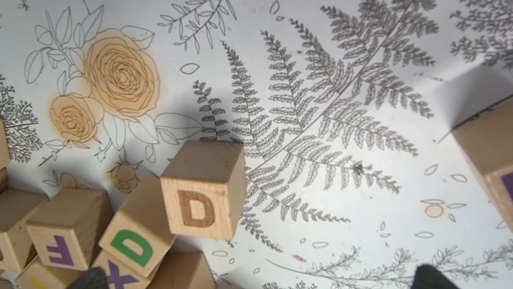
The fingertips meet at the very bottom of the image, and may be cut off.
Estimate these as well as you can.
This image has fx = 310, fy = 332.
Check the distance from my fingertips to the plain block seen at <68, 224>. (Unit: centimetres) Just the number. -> 11.4
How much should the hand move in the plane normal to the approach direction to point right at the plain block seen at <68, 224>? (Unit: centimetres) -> left by 9.6, down by 3.2
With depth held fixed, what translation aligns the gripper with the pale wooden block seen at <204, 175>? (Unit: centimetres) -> left by 2.3, up by 0.6
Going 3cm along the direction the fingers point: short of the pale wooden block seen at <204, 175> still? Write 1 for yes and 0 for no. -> 1
